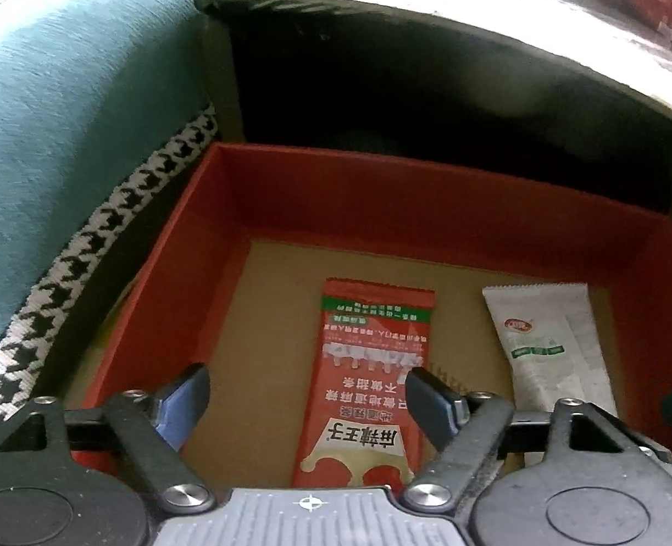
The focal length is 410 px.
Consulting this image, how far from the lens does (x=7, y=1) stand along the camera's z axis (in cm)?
26.5

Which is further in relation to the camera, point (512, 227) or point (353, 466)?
point (512, 227)

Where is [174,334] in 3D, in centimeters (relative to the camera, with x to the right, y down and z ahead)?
(-7.4, 2.8, 17.9)

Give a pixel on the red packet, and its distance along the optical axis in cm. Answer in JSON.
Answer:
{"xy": [366, 380], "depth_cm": 19.2}

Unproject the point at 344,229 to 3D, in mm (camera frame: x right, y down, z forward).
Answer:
(5, -25, 241)

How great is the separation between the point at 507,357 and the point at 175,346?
6.53 inches

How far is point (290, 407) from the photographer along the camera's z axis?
7.62 inches

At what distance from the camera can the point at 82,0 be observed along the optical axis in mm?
162

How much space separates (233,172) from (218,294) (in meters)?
0.07

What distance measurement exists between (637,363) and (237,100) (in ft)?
1.00

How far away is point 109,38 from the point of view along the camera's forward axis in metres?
0.16

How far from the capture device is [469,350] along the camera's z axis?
0.693ft

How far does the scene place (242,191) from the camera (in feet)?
0.75

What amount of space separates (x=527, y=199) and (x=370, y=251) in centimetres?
9.8

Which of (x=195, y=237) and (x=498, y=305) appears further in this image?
(x=498, y=305)

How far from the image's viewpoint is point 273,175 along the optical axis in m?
0.22

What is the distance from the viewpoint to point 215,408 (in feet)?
0.63

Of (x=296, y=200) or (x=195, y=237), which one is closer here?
(x=195, y=237)
